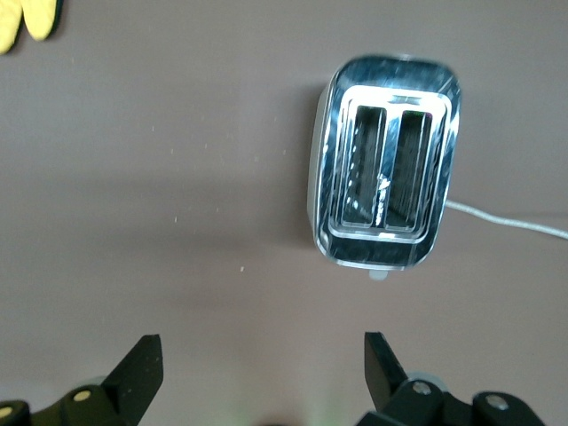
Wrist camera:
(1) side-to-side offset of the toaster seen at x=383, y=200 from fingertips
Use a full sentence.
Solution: The lateral shift required before the jaws line up with the toaster seen at x=383, y=200 is 128 millimeters to the right.
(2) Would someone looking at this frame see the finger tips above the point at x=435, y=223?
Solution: No.
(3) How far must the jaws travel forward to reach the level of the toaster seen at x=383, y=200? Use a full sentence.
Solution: The forward distance from the fingertips along the approach axis to the toaster seen at x=383, y=200 is 248 millimeters.
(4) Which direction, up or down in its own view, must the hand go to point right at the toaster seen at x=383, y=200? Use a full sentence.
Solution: In my own camera frame, to point at the toaster seen at x=383, y=200 I have to go up.
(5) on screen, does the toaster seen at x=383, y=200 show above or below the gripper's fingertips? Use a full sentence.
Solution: The toaster seen at x=383, y=200 appears above the gripper's fingertips in the picture.
